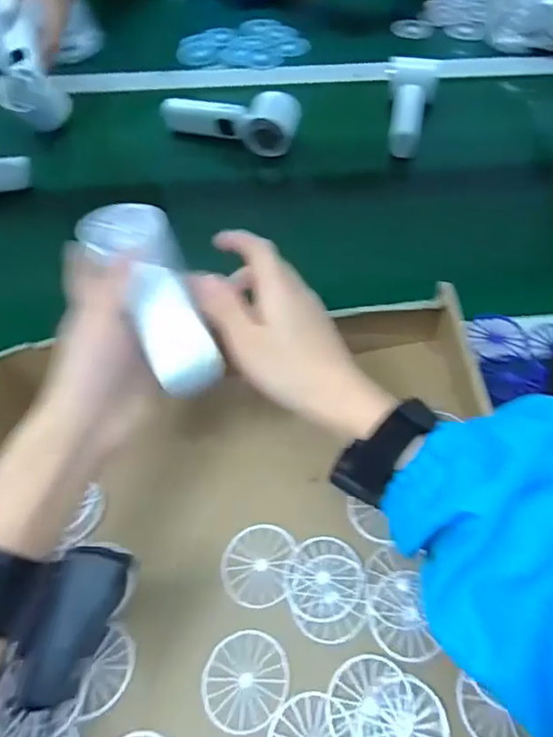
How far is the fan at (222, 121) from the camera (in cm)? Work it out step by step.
Opposite edges: (160, 114), (302, 114)
Actual size: about 17.2 cm
Size in the image = 302 - 160 = 142 px
Focal length: about 550 px
Distance from the camera = focal length * actual size / size in the image = 550 * 17.2 / 142 = 66.6 cm
